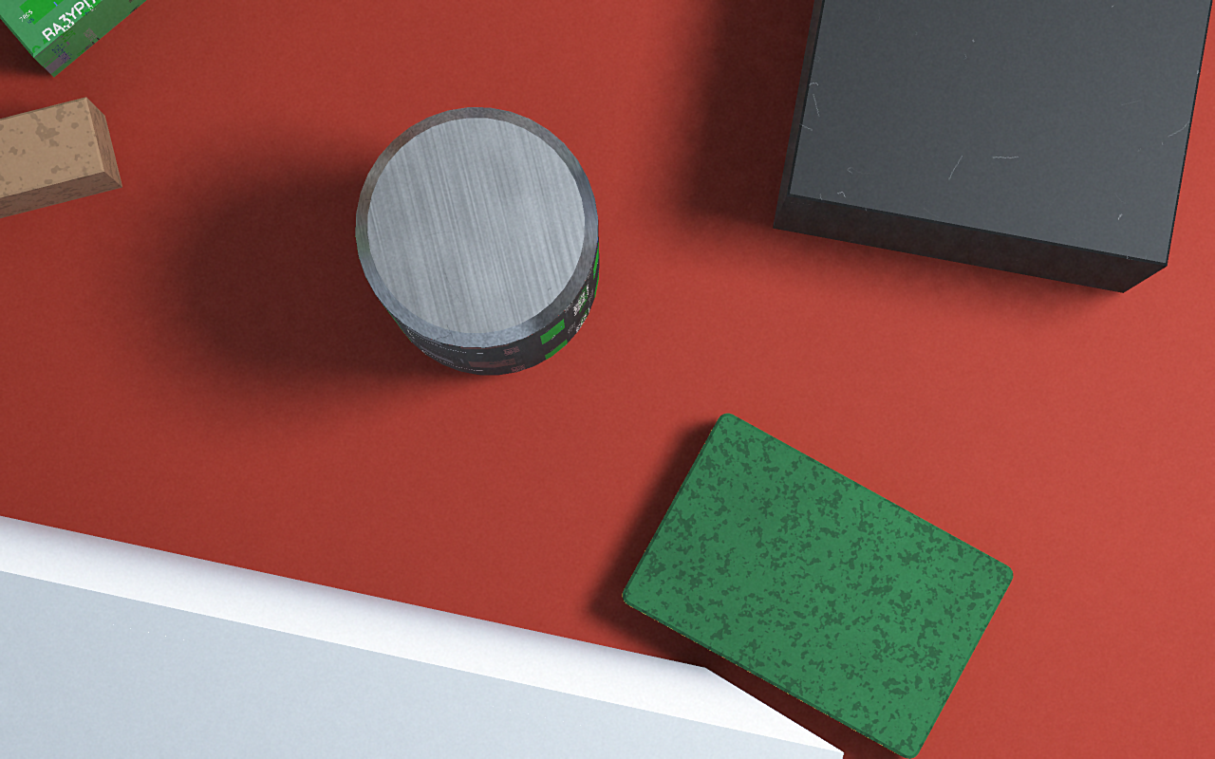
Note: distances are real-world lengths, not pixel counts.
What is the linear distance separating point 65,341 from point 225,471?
71 mm

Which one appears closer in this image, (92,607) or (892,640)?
(92,607)

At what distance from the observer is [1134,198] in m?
0.890

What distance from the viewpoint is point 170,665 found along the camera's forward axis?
1.288 feet

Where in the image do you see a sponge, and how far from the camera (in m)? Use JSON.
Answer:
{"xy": [817, 585], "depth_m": 0.933}

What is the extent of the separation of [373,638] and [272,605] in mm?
79

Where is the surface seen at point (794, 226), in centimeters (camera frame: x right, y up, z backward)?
(6.3, 5.2, -95.2)

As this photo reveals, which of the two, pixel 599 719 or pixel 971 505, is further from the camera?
pixel 971 505

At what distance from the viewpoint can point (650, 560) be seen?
36.75 inches

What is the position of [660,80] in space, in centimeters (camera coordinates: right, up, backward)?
(1.8, 10.3, -97.1)

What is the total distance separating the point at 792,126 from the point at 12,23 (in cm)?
26.3

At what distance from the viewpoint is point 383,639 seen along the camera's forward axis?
45.8cm

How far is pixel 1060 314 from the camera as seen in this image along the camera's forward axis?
3.164ft

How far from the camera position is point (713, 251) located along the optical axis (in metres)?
0.966

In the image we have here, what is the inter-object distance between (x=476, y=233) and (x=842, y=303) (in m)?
0.163

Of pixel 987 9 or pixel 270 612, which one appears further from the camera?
pixel 987 9

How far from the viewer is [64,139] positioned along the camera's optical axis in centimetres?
93.2

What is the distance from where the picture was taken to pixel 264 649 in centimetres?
39.3
